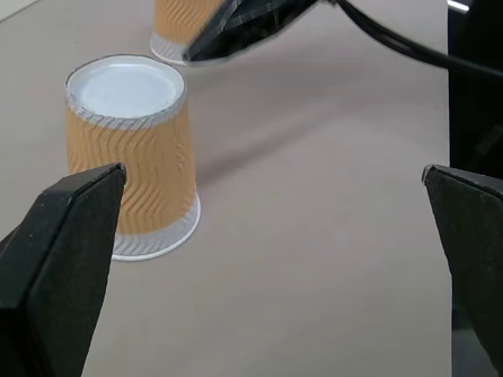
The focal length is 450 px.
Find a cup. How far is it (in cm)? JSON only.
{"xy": [128, 115], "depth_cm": 18.6}
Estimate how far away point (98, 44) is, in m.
0.379
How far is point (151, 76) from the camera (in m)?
0.207
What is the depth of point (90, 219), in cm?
8.0
